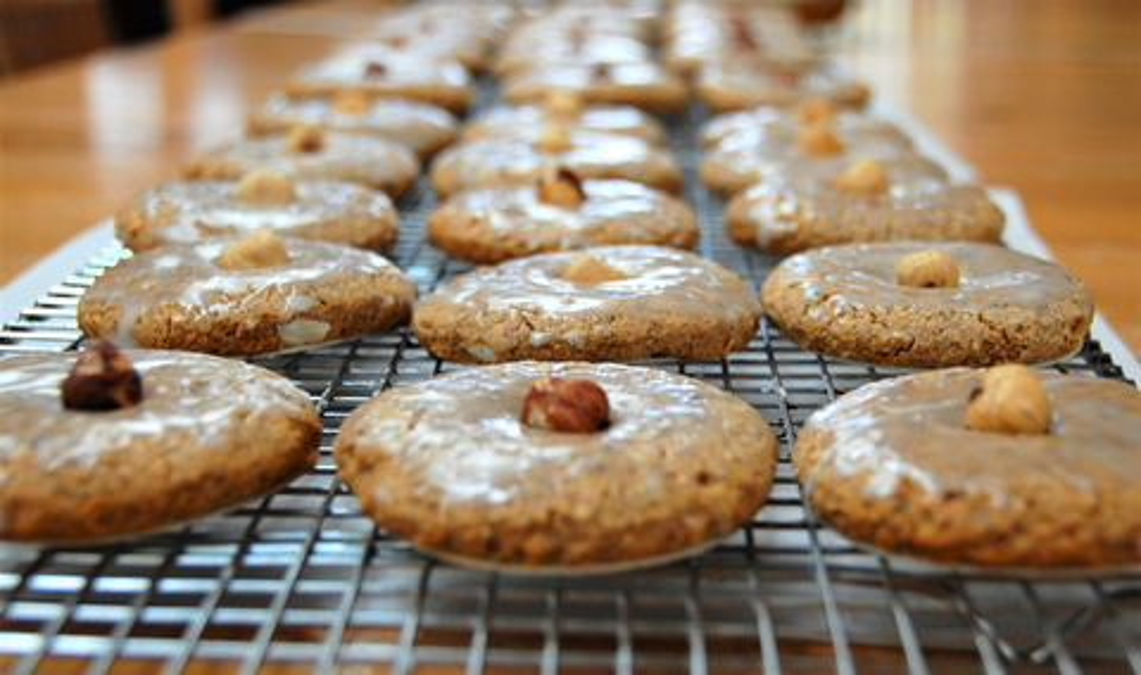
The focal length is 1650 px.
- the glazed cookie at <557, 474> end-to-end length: 2.8 inches
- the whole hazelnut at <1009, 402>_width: 0.5 inches
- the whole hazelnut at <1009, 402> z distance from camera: 10.7 inches
